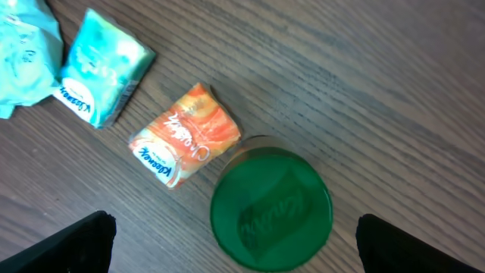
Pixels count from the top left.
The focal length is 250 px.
Q: Of the orange tissue pack seen at [186, 144] and the green-lidded jar seen at [270, 206], which sits deeper in the scene?
A: The orange tissue pack
Q: distance the green-lidded jar seen at [270, 206] and the orange tissue pack seen at [186, 144]
Write numbers in words.
A: Three inches
Q: Report the longest visible dimension of the teal tissue pack seen at [102, 68]. Write numbers in words.
A: Three inches
